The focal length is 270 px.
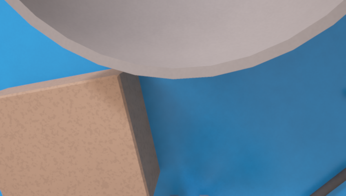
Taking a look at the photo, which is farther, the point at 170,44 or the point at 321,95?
the point at 321,95

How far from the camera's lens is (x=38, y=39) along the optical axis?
0.123 m

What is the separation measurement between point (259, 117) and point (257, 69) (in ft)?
0.072

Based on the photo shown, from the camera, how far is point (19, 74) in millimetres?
129

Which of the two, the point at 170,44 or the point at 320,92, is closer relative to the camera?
the point at 170,44

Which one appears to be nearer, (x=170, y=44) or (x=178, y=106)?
(x=170, y=44)

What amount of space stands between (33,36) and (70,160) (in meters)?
0.060

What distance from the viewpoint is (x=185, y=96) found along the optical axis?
4.86 inches

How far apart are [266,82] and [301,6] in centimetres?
4.4

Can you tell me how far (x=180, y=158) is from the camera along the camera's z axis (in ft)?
0.433

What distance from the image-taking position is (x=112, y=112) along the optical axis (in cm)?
10.1

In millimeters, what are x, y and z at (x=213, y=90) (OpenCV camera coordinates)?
(18, -4, 121)

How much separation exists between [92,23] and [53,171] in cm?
6.3

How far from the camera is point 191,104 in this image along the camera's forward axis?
0.407ft

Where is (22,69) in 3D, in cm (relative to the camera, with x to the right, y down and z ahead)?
(-7.2, -1.4, 12.8)

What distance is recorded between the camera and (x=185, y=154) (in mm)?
131

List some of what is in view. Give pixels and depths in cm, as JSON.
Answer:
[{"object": "box", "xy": [77, 138], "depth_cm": 10.5}]

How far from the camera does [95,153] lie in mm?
106
